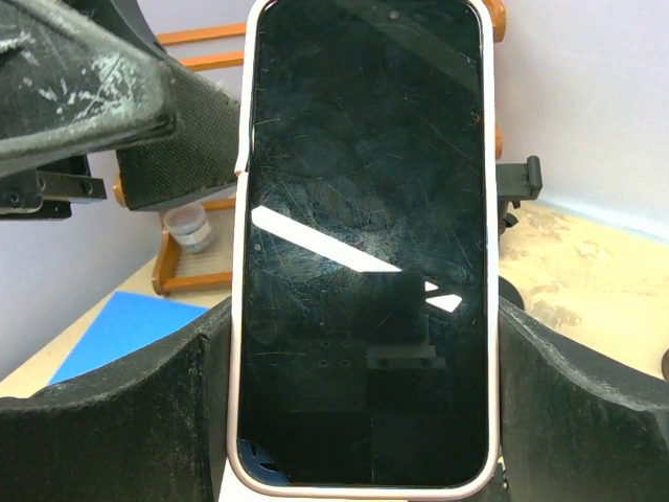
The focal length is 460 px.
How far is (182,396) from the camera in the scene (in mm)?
95

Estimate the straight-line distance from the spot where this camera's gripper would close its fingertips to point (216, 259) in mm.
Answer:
583

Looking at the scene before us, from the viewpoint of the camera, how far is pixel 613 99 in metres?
0.549

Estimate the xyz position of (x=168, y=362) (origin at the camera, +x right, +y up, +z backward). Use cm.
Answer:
(-3.3, -2.2, -9.2)

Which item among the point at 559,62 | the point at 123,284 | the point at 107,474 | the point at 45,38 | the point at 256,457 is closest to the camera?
the point at 107,474

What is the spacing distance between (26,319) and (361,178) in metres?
0.679

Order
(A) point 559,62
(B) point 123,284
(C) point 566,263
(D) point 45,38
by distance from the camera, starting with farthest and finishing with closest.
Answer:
(B) point 123,284 → (C) point 566,263 → (A) point 559,62 → (D) point 45,38

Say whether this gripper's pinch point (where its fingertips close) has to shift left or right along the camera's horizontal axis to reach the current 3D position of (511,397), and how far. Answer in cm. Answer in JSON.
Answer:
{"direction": "right", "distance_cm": 3.5}

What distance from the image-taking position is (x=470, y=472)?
0.385ft

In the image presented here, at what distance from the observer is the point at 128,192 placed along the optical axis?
18.7 cm

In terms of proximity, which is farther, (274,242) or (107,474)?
(274,242)

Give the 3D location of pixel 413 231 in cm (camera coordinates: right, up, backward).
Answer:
(2.3, 0.5, -12.8)

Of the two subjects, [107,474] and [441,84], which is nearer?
[107,474]

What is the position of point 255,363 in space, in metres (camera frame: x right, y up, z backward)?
(-0.021, -0.031, -0.126)

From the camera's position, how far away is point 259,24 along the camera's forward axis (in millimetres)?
140

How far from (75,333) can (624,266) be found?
76.7cm

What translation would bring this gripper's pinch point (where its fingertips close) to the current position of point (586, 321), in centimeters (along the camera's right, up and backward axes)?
(30.6, -7.1, -39.4)

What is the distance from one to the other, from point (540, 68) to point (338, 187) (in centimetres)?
57.0

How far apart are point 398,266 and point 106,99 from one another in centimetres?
7.9

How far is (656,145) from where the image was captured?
0.554 m

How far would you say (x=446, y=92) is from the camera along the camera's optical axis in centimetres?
13.3

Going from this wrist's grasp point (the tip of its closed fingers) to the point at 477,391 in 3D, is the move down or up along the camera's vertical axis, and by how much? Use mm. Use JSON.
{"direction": "down", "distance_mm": 20}

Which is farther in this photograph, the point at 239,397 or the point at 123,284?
the point at 123,284

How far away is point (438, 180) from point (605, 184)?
0.627 meters

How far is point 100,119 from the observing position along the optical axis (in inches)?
3.65

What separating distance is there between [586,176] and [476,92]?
2.011 ft

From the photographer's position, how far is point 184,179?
17.5cm
